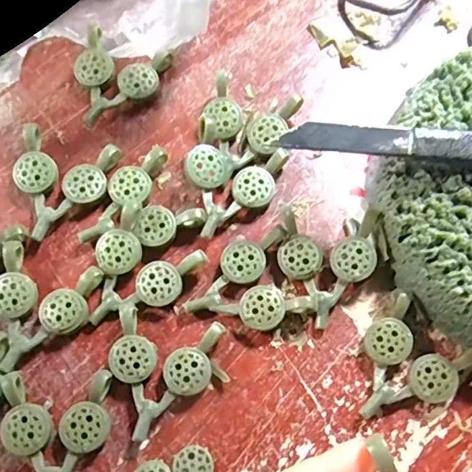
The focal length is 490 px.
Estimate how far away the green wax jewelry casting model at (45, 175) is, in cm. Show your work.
Edge pixels: (116, 146), (32, 239)
Physical span ≈ 4.1 cm
Apparent span = √((116 − 32)² + (239 − 146)²) = 125 px
Depth = focal length × physical span ÷ apparent span = 490 × 4.1 ÷ 125 = 16.1 cm
